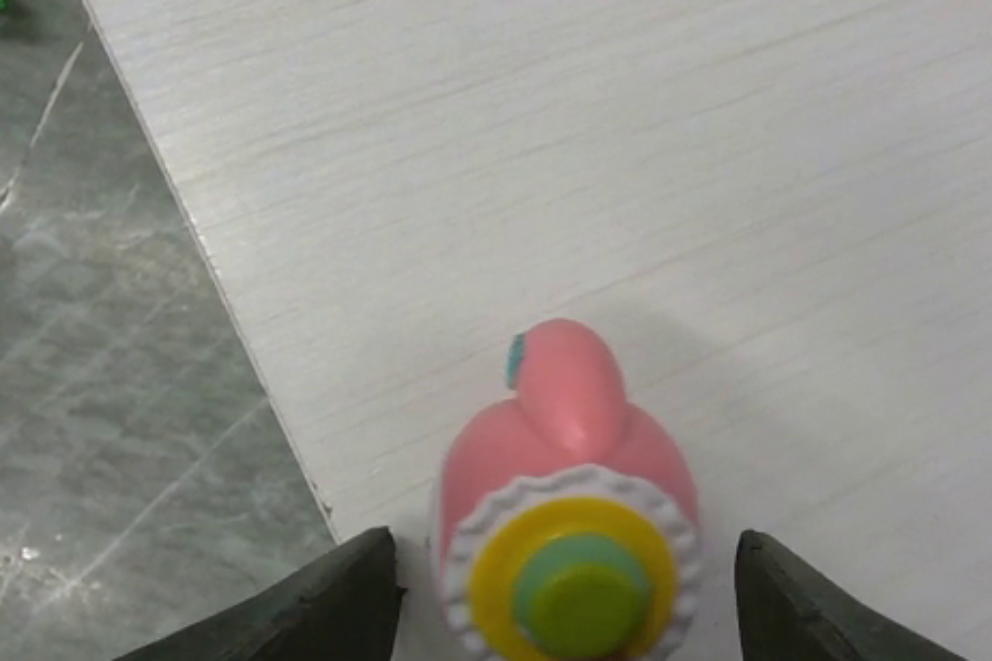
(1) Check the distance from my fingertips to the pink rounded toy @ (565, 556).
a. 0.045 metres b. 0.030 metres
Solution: a
